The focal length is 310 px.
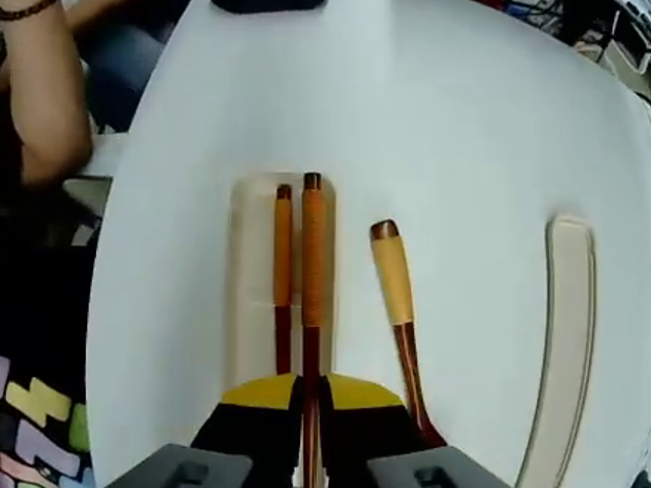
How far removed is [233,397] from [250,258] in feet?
0.280

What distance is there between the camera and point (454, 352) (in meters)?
0.161

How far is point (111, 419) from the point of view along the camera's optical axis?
13.7cm

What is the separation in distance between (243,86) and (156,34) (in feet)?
1.346

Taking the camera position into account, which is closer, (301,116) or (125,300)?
(125,300)

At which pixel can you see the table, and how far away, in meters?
(435, 102), 0.187 meters

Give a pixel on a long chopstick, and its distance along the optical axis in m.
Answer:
(311, 265), 0.128 m

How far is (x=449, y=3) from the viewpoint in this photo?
0.211 m

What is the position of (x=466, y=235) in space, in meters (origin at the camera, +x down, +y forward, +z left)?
(-0.004, 0.173, -0.084)

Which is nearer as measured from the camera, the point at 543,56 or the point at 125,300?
the point at 125,300

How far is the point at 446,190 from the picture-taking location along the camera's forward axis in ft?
0.579

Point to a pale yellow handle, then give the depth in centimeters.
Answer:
[392, 292], 15.8 centimeters

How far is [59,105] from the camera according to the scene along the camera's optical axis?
0.556 feet

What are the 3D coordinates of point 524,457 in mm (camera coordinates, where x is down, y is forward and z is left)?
(155, 151, -146)

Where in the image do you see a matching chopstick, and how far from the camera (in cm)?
(283,258), 15.4 cm

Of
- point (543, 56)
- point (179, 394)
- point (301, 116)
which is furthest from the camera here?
point (543, 56)

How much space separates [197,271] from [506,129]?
22.7 cm

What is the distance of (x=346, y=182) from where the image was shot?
6.78 inches

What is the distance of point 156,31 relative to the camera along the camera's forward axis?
39.1 centimetres

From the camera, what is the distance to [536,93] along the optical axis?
20.0cm

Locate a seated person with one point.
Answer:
(12, 43)

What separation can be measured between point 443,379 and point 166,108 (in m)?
0.240
